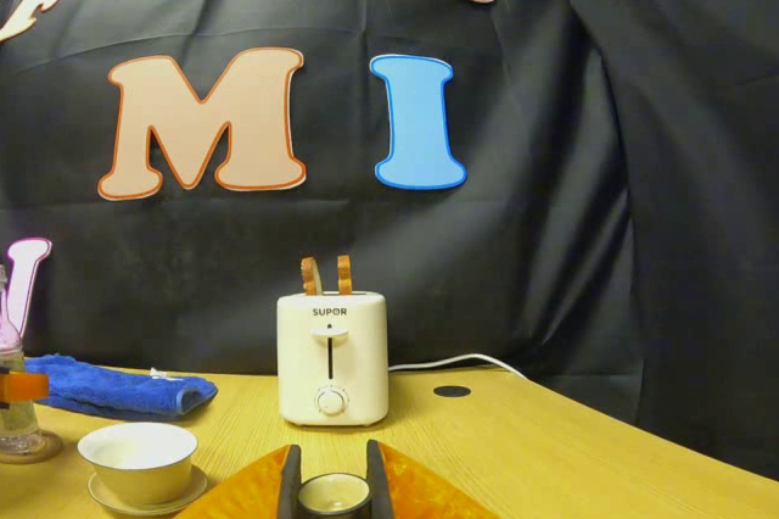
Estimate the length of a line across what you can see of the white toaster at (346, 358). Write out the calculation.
Actual size ~ 13.2 cm
Edges: (278, 358), (387, 358)
Size in the image = 387 - 278 = 109 px
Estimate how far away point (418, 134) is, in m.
0.705
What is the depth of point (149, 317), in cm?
71.9
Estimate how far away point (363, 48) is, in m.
0.682
